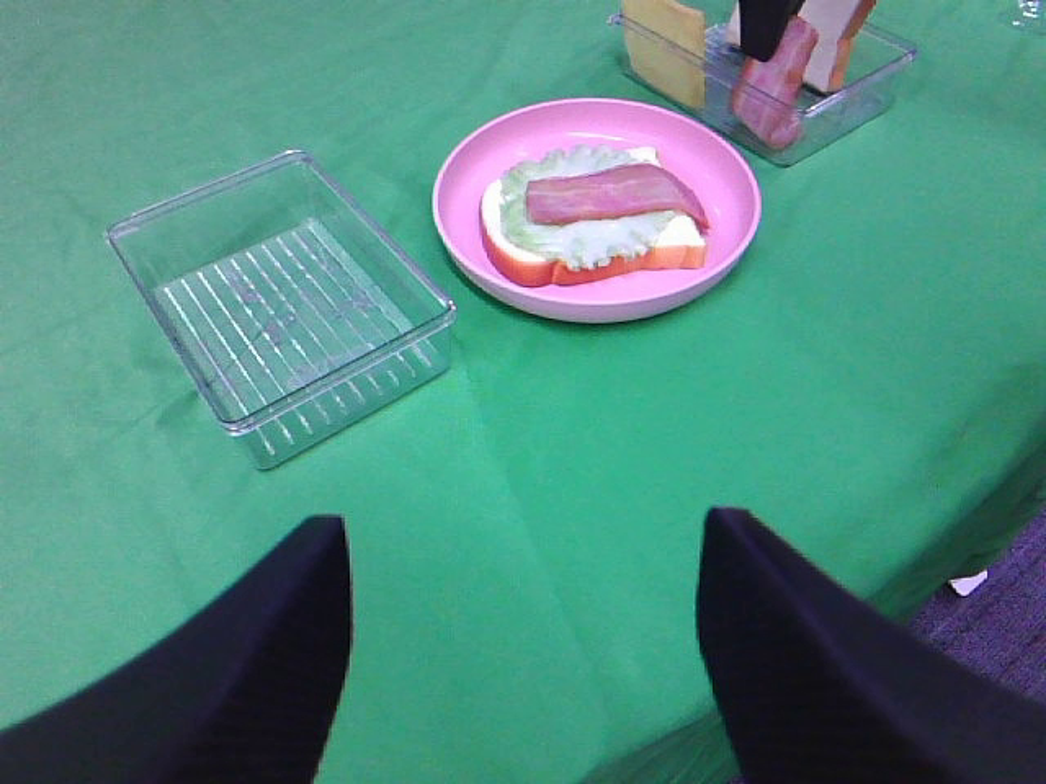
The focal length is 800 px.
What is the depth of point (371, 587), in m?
0.39
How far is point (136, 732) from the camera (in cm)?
6.6
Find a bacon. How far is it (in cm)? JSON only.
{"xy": [633, 188], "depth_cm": 51.7}
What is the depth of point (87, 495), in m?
0.42
